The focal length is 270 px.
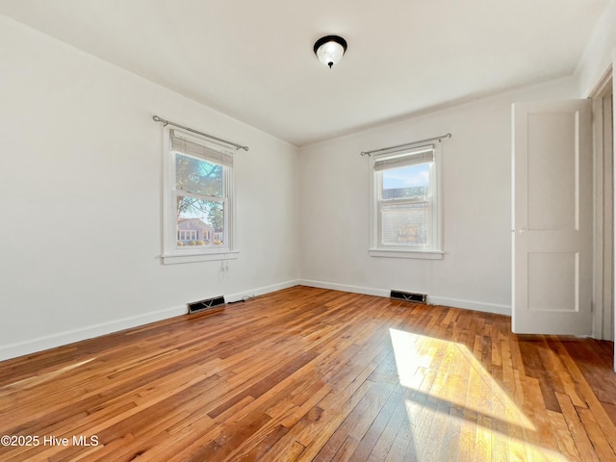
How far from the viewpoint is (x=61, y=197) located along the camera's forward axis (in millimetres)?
2318

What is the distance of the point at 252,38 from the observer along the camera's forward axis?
225 centimetres

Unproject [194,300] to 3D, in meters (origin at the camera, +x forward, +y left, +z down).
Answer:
(3.32, 1.42, 0.87)

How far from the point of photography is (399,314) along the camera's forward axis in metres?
3.18

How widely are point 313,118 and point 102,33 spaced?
241 centimetres

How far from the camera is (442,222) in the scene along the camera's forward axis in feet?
11.7

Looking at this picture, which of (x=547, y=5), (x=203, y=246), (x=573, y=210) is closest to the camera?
(x=547, y=5)

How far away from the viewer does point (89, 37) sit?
7.41ft

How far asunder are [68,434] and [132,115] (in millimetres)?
2756

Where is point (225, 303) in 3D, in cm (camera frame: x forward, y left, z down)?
(364, 113, 100)

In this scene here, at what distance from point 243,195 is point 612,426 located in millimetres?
3946

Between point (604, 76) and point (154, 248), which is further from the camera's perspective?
point (154, 248)

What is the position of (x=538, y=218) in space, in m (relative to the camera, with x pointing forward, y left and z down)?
(2.45, -2.13, -0.12)

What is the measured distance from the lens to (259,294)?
164 inches

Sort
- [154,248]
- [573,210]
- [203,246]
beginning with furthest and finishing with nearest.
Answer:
1. [203,246]
2. [154,248]
3. [573,210]

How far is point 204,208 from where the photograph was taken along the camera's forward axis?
3.52m

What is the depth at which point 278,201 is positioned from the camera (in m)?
4.62

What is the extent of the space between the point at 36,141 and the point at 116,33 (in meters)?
1.12

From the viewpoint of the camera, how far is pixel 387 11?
1979mm

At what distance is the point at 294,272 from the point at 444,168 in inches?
117

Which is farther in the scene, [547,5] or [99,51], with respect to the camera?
[99,51]

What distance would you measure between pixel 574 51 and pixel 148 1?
362 cm

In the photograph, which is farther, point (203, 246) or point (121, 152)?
point (203, 246)
